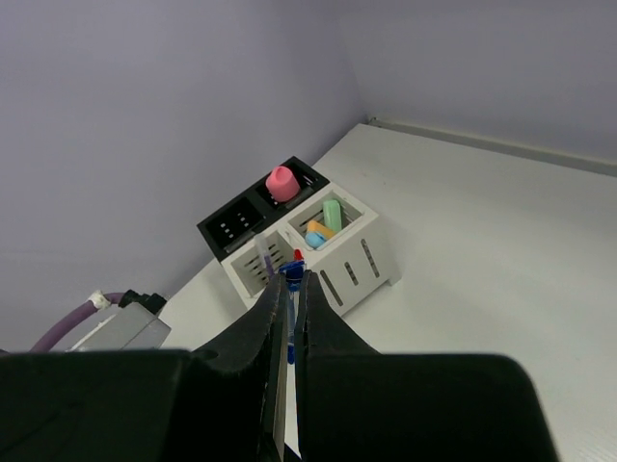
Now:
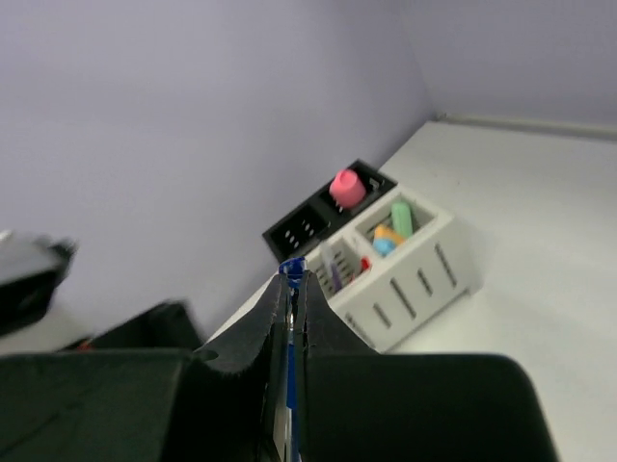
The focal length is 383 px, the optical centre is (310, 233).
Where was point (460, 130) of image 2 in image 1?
[387, 134]
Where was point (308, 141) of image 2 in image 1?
[245, 136]
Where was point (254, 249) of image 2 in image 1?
[186, 240]
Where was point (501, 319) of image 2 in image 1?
[416, 306]
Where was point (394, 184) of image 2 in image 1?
[326, 182]
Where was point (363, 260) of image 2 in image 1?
[296, 252]
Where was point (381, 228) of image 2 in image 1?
[313, 223]
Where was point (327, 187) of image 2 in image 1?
[263, 181]
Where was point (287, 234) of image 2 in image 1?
[222, 225]
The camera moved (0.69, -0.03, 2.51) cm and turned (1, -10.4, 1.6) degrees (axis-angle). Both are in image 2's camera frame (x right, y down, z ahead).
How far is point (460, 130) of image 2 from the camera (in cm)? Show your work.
Match in image 1: (387, 134)
Lens distortion: small
Without the rotation = (387, 134) rotated by (-1, 10.4, -1.6) degrees = (459, 133)
Disparity in y = 133 - 130 = 3 px, too small to triangulate
Estimated depth ~ 71.9 cm
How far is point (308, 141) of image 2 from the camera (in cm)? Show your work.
Match in image 1: (245, 136)
Lens distortion: small
Without the rotation = (245, 136) rotated by (-1, 10.4, -1.6) degrees = (313, 145)
Disparity in x = 313 - 308 = 5 px, too small to triangulate
Estimated depth ~ 68.6 cm
